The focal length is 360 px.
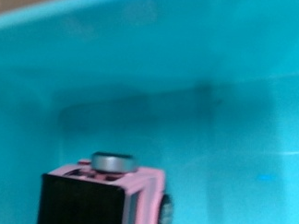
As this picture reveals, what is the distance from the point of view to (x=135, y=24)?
0.443 ft

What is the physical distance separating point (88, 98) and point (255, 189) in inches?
4.24

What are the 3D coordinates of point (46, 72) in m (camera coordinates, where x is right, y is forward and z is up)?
(-0.049, 0.172, 0.019)

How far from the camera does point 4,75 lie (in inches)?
6.60

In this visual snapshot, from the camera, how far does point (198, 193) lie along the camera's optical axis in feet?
0.639

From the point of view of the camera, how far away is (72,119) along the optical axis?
0.738 ft

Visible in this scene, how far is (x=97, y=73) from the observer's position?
7.03 inches

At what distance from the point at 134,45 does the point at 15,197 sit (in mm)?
103

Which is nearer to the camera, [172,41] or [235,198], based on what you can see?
[172,41]

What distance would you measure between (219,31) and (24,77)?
0.095 meters

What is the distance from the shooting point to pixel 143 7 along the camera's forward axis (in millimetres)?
124

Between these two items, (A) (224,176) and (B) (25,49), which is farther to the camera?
(A) (224,176)

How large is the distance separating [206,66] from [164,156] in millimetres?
58

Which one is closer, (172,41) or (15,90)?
(172,41)

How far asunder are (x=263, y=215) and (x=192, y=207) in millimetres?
37

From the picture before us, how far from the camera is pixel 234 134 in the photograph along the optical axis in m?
0.193

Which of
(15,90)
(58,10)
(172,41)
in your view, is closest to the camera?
(58,10)

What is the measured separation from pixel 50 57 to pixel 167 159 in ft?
0.286

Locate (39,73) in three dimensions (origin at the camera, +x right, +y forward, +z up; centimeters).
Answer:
(-5.3, 17.1, 1.8)

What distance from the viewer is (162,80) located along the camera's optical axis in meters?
0.194

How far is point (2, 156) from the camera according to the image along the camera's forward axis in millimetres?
180

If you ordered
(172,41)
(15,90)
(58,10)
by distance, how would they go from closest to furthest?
(58,10)
(172,41)
(15,90)

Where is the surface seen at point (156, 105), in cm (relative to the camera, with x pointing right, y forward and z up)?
(0.4, 20.9, 0.4)
